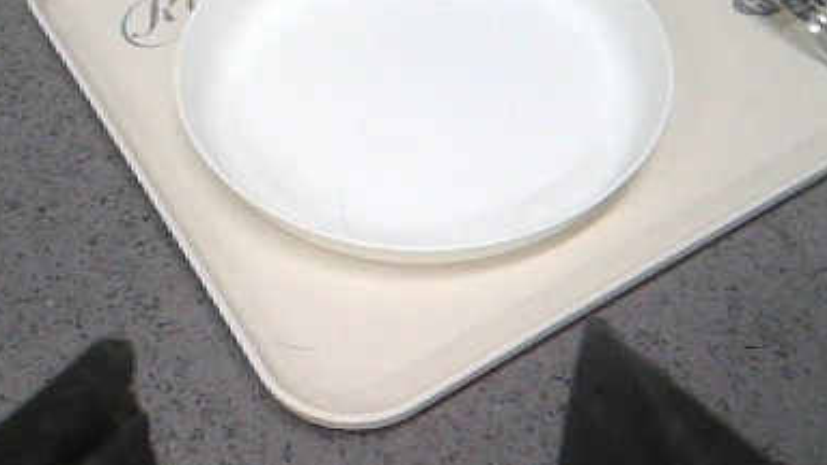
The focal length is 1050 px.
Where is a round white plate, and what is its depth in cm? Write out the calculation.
Location: (425, 82)
Opposite edges: (177, 83), (670, 83)
Apparent size = 670 - 177 = 493 px
Real size ~ 18.0 cm
Distance = focal length * real size / apparent size = 1050 * 18.0 / 493 = 38.3 cm
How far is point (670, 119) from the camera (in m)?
0.390
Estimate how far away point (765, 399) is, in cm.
31.5
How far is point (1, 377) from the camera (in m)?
0.330
